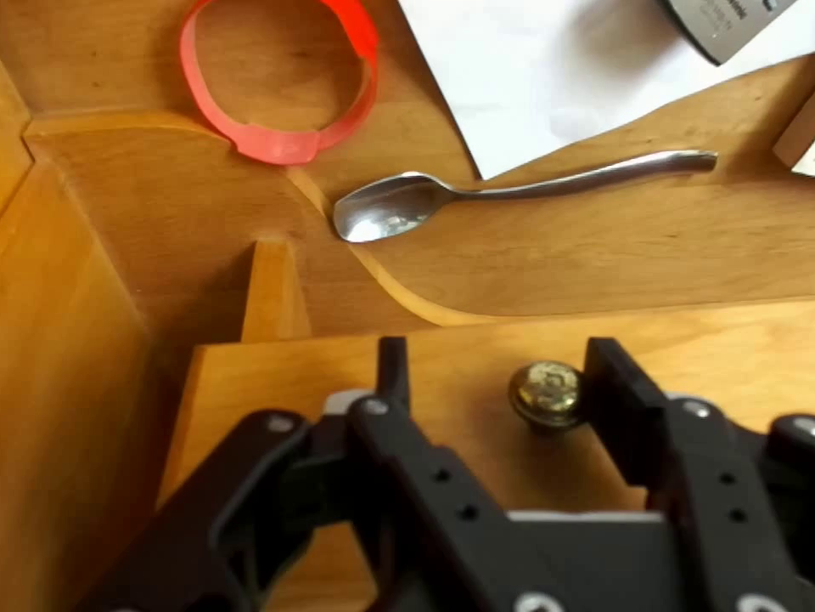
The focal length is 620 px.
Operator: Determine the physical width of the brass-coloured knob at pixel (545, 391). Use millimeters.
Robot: Looks like 18 mm.
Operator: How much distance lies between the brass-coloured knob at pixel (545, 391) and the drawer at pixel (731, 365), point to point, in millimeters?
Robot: Estimated: 59 mm.
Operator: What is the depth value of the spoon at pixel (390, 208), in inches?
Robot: The spoon at pixel (390, 208) sits about 13.6 in away.
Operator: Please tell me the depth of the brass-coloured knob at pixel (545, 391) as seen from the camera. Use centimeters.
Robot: Maybe 16.2 cm.
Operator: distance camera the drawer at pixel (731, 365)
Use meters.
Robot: 0.177 m.
